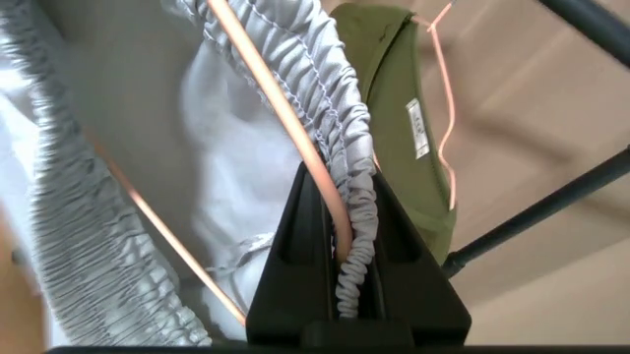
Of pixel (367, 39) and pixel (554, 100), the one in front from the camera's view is pixel (367, 39).
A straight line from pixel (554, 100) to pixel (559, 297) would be 36 cm long.
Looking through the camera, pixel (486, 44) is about 46 cm away.
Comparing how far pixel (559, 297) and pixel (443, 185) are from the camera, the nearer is pixel (443, 185).
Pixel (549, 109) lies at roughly 46 cm from the camera.
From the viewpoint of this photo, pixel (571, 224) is 51 cm away.
